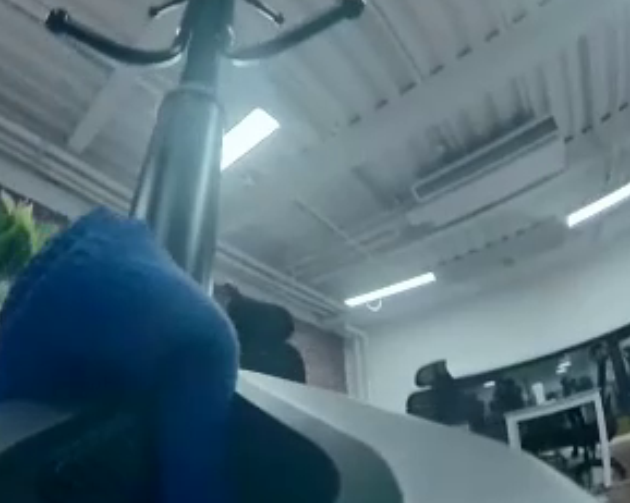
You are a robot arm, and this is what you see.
Hey, which is nearer the camera, the spot at (31, 57) or the spot at (338, 305)?
The spot at (31, 57)
Hey, which is nearer the camera, the spot at (376, 59) or the spot at (162, 42)?
The spot at (162, 42)
Hey, which is nearer the camera, the spot at (86, 136) or the spot at (376, 101)?
The spot at (86, 136)
Checking: how far is the spot at (376, 101) from the spot at (31, 57) (feet)?
About 9.0 ft
Estimate the camera's range to the spot at (393, 66). Use feet.
About 7.5 ft
Not the pixel distance, the real one: how far is the spot at (376, 59) from the spot at (393, 66) (feet)?
About 0.5 ft
